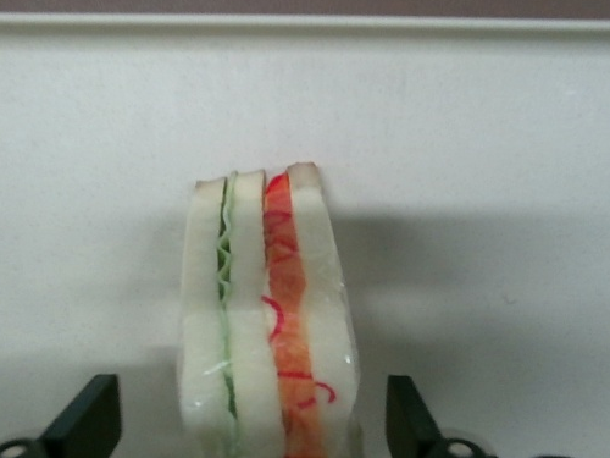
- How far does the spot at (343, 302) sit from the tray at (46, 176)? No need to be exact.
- 0.12 m
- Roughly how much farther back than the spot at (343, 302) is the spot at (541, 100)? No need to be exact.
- 0.06 m
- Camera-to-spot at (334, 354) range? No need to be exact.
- 0.12 m
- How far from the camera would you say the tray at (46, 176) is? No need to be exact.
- 0.17 m
